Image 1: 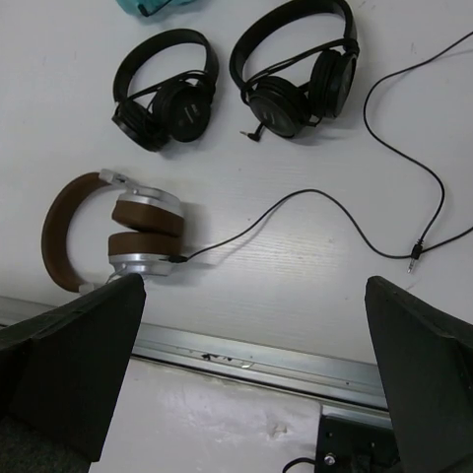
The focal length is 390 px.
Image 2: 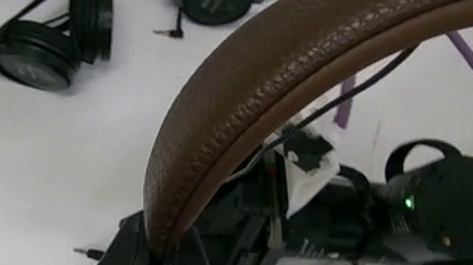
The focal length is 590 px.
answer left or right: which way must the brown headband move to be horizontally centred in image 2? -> left
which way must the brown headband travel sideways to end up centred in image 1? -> right
